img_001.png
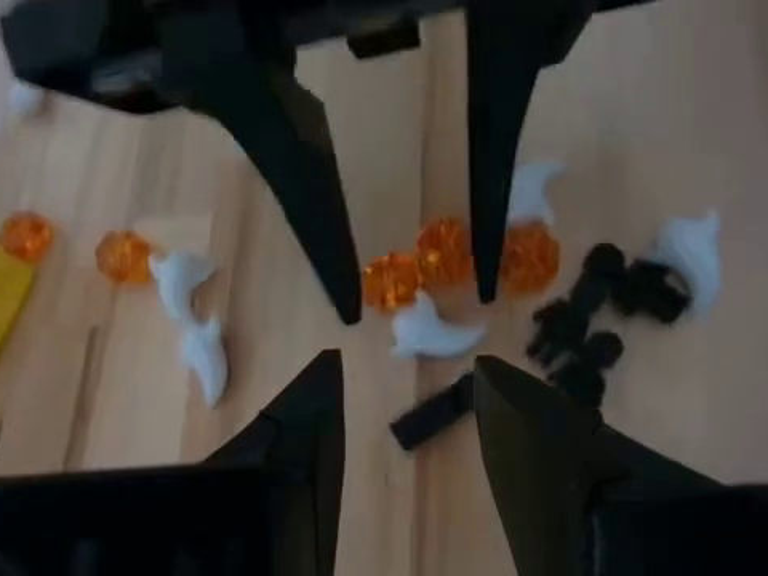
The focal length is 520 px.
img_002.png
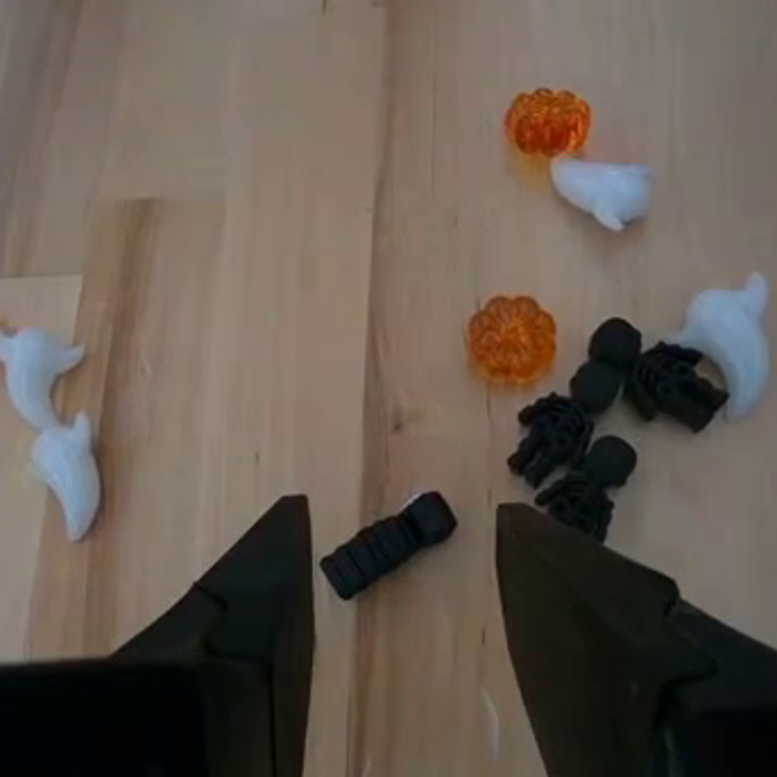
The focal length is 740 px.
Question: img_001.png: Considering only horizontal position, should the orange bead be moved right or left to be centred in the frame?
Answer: right

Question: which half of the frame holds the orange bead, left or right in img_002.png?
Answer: right

